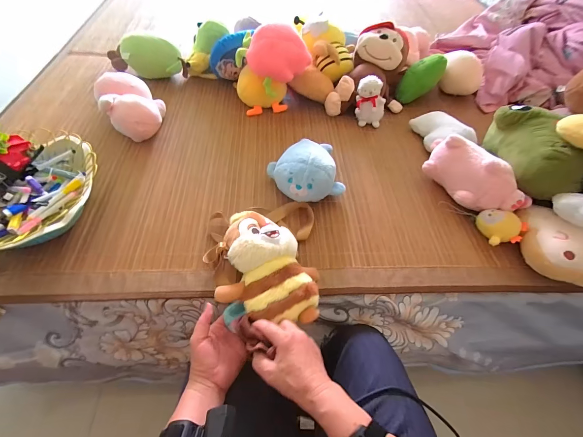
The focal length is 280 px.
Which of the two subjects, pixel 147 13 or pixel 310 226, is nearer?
pixel 310 226

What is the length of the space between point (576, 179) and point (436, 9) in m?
1.377

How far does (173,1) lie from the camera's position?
134.4cm

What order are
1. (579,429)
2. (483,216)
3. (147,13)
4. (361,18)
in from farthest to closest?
(361,18) > (147,13) > (579,429) > (483,216)

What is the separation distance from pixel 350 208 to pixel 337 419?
0.436 m

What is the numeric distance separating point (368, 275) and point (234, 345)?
29.0 cm

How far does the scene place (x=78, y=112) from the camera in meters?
0.800

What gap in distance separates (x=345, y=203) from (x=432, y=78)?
1.852 ft

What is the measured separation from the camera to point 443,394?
128.5 centimetres

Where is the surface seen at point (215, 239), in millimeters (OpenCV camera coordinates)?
(-156, 43, 585)

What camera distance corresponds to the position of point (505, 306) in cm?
60.9

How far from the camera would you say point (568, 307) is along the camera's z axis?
60.7 cm

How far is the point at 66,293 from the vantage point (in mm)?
513

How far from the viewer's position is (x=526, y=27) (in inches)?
40.50

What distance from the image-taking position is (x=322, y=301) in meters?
0.564

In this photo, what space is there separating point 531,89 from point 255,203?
101.5 centimetres

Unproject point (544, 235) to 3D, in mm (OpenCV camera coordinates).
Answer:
(528, 35, 593)

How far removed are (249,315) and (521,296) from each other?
0.581 meters

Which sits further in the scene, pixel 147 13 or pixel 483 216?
pixel 147 13

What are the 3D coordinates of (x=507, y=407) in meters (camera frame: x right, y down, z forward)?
(0.844, 0.738, 1.109)

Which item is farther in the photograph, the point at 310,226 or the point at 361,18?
the point at 361,18

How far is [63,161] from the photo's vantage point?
23.32 inches

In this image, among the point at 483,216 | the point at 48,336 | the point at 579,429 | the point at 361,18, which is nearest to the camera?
the point at 48,336
